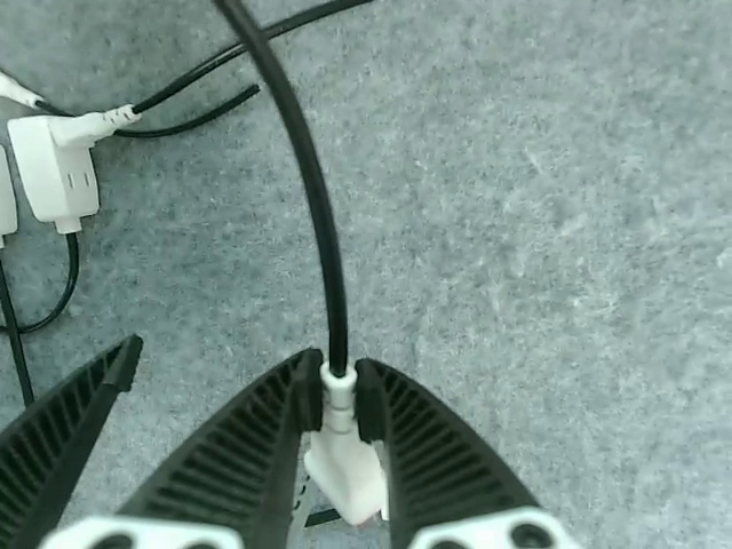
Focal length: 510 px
1. How far does the white two-prong plug at column 347, row 469 lie from the point of view of this shot?
11.8 cm.
2. I want to know how far the surface at column 49, row 273 is from the white two-prong plug at column 347, row 469.
25.0 cm.
3. What's the range from the camera to the surface at column 227, row 328?
26.8 cm.
